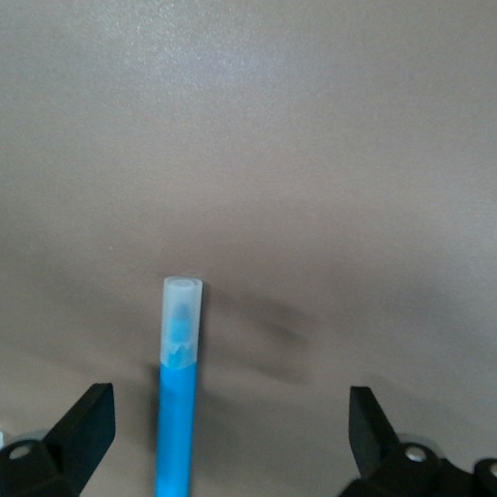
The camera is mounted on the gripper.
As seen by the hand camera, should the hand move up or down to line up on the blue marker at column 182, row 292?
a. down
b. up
b

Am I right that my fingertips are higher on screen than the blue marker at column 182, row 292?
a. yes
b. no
b

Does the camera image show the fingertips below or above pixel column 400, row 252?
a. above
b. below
b

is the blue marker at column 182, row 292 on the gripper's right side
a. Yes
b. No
b

